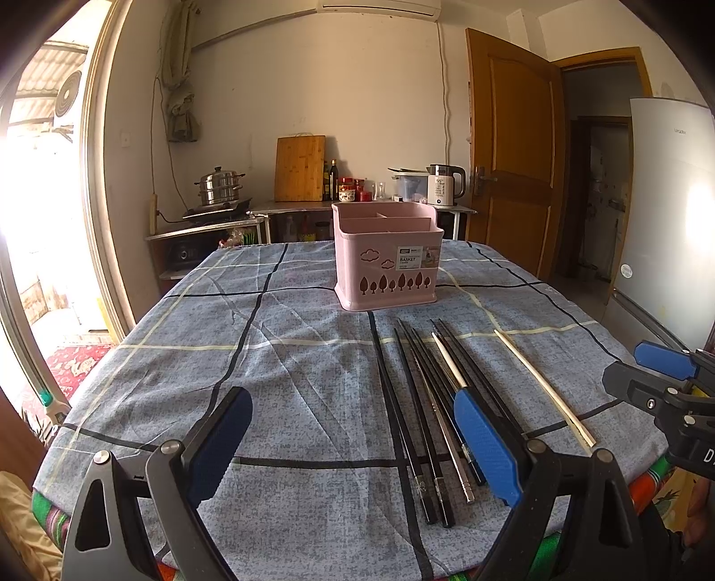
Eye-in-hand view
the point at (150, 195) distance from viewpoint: 115 cm
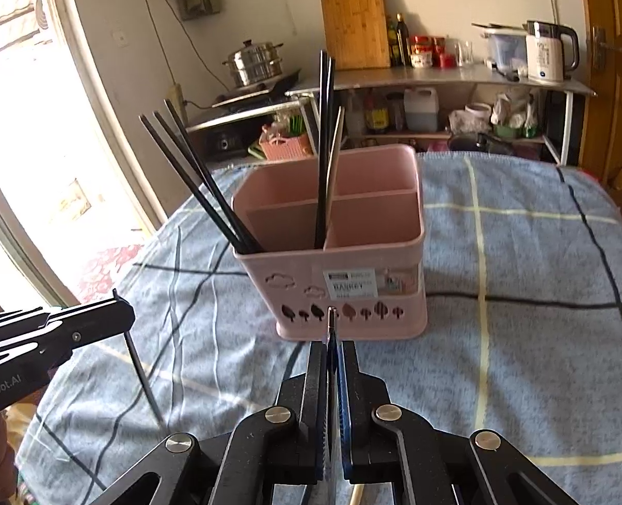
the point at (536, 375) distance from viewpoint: 20 cm
